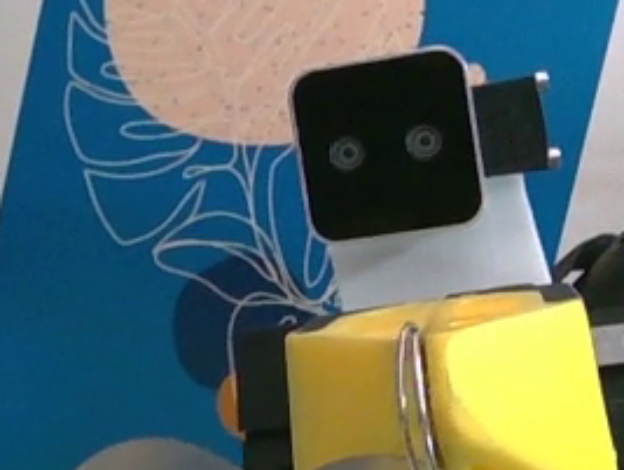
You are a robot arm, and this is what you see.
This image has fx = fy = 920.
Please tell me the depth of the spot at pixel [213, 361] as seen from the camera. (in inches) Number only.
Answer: 28
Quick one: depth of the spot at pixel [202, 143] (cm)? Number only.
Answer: 69
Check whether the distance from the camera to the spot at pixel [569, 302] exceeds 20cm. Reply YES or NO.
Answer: NO
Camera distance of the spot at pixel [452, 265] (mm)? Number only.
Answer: 218
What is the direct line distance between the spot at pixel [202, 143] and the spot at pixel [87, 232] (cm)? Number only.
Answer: 11
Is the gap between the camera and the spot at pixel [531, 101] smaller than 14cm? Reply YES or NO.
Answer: NO
